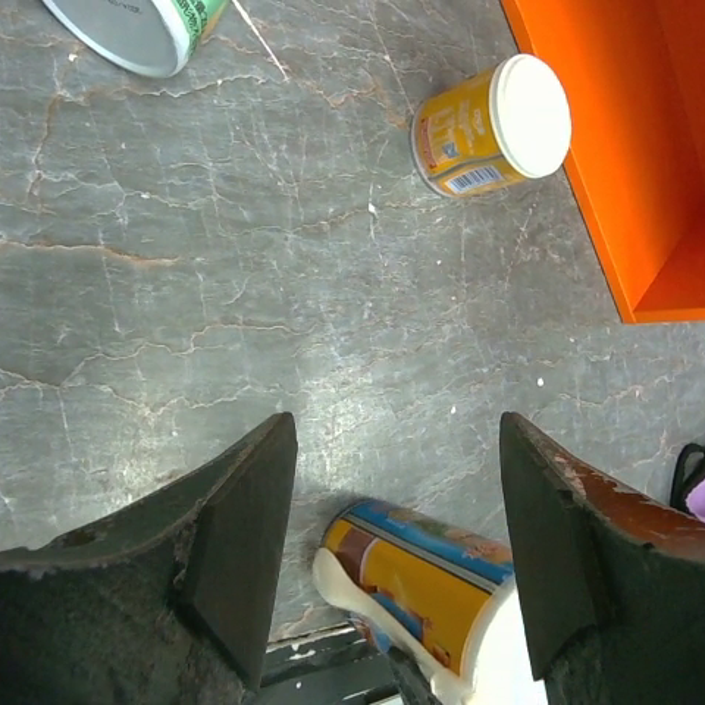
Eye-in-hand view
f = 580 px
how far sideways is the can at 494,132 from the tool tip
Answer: Right by 53 millimeters
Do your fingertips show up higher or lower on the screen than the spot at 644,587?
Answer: Higher
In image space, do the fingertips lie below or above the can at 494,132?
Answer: Below
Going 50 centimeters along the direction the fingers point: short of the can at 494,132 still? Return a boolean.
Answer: False
